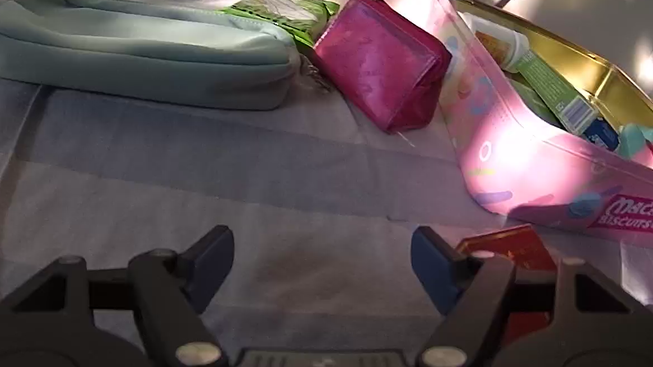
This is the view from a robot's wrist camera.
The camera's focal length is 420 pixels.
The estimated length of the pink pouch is 104 mm.
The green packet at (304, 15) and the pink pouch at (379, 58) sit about 111 mm from each other.
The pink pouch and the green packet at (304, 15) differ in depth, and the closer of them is the pink pouch.
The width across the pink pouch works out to 71 mm.
